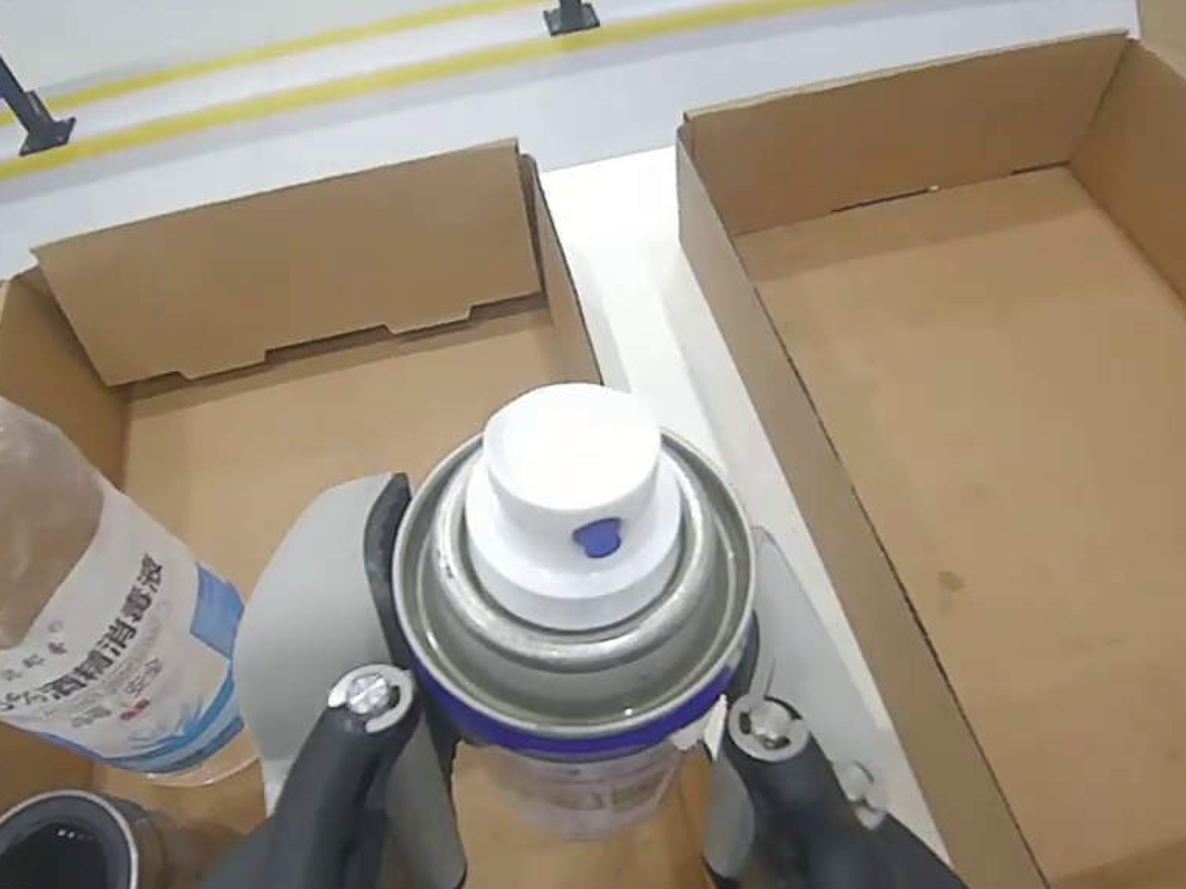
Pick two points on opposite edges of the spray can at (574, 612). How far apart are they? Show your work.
Actual size ≈ 5.0 cm
Opposite edges: (444, 708), (733, 495)
Size in pixels = √((733 - 444)² + (708 - 495)²) = 359 px
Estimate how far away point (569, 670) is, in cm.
9.5
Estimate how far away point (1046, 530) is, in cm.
27.2
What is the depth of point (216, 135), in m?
1.850
